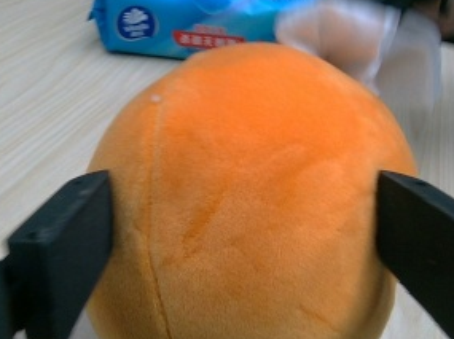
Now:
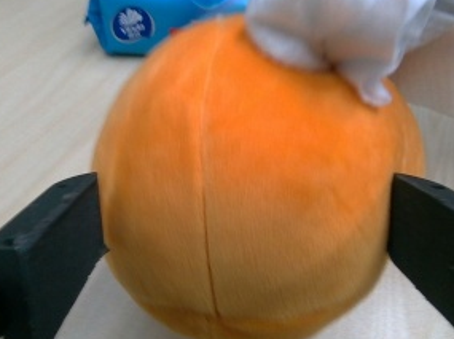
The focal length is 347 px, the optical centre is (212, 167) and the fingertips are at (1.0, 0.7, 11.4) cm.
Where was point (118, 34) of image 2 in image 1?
[121, 32]
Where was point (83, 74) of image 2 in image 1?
[83, 68]
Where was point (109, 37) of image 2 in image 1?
[111, 34]
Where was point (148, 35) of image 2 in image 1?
[151, 35]
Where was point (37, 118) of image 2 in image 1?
[37, 106]
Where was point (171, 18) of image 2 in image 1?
[175, 20]
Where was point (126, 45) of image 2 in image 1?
[128, 43]
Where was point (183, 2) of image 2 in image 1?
[188, 5]
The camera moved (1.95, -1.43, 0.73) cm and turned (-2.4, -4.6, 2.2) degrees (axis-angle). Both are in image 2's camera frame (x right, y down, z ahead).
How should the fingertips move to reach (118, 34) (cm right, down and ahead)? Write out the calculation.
Same point in image 1: (121, 32)
Lens distortion: small
With the camera's turn undone = (121, 32) rotated by (2.4, 4.6, -2.2) degrees = (144, 21)
Shift in x = 144 − 118 = 26 px
Pixels from centre = 144 − 212 = -68 px
Depth = (focal length × move right − pixels from centre × move ahead) / shift = (347 × 1.95 − (-68) × 0.73) / 26 = (676.65 − (-49.64)) / 26 = 726.29 / 26 = 27.9 cm
Right of the camera = (x − centre x) × depth / focal length = (118 − 212) × 27.9 / 347 = -7.6 cm
Down from the camera = (y − centre y) × depth / focal length = (34 − 167) × 27.9 / 347 = -10.7 cm
Offset = (right, down, depth) − fingertips = (-7.6, -10.7, 27.9) − (1.0, 0.7, 11.4) = (-8.6, -11.4, 16.5) cm
Between the fingers? no
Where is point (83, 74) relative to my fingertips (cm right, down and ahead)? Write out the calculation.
Same point in image 1: (83, 68)
Lens distortion: small
With the camera's turn undone = (83, 68) rotated by (2.4, 4.6, -2.2) degrees = (109, 59)
Shift in x = 109 − 83 = 26 px
Pixels from centre = 109 − 212 = -103 px
Depth = (focal length × move right − pixels from centre × move ahead) / shift = (347 × 1.95 − (-103) × 0.73) / 26 = (676.65 − (-75.19)) / 26 = 751.84 / 26 = 28.9 cm
Right of the camera = (x − centre x) × depth / focal length = (83 − 212) × 28.9 / 347 = -10.7 cm
Down from the camera = (y − centre y) × depth / focal length = (74 − 167) × 28.9 / 347 = -7.7 cm
Offset = (right, down, depth) − fingertips = (-10.7, -7.7, 28.9) − (1.0, 0.7, 11.4) = (-11.7, -8.4, 17.5) cm
Between the fingers? no
